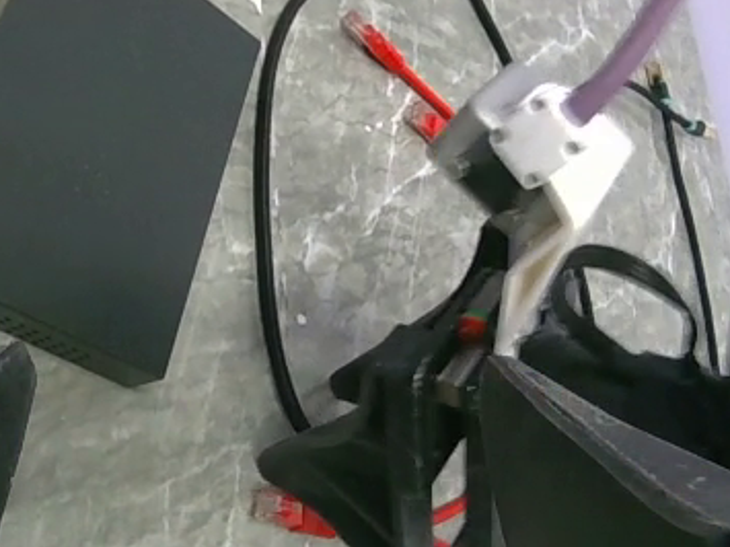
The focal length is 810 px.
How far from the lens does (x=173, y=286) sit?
0.930 feet

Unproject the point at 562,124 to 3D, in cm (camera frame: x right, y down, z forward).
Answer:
(5.3, -4.0, 22.3)

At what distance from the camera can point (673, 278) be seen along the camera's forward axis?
670 mm

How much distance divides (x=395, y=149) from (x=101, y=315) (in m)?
0.224

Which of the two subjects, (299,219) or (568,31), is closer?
(299,219)

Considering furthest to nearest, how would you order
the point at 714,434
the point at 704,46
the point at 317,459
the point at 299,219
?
the point at 704,46 > the point at 299,219 > the point at 317,459 > the point at 714,434

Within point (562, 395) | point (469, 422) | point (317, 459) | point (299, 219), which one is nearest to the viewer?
point (562, 395)

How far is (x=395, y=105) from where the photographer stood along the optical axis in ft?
1.477

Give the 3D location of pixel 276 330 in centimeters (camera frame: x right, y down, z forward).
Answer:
(-3.8, 2.4, 34.3)

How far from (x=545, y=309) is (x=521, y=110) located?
6.9 cm

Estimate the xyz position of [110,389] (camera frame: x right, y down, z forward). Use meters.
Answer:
(-0.092, 0.042, 0.283)

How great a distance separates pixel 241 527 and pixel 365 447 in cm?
7.7

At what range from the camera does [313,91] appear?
0.402 meters

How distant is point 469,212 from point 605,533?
15.48 inches

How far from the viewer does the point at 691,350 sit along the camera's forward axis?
0.622 m

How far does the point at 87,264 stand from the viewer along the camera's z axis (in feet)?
0.853

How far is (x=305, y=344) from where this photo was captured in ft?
1.178

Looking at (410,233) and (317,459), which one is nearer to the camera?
(317,459)

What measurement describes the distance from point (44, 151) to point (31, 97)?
19mm

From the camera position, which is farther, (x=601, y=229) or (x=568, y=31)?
(x=568, y=31)

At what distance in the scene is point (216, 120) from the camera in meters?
0.316

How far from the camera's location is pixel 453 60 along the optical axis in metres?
0.506

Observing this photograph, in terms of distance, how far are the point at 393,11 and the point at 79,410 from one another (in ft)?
0.999
